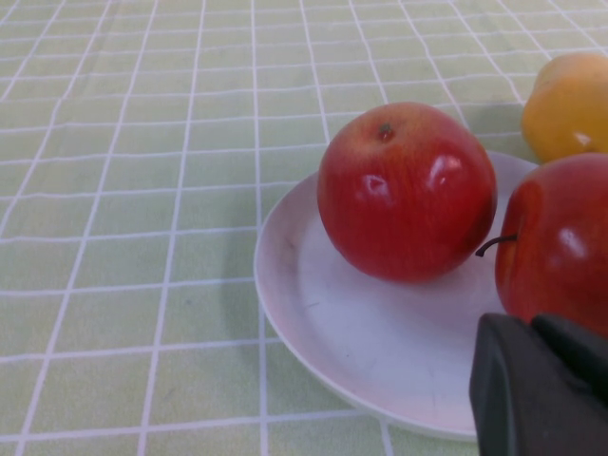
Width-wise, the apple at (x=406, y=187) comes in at 78 mm.
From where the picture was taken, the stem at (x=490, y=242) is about 248 mm away.
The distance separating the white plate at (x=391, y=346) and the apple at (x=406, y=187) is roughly 73 mm.
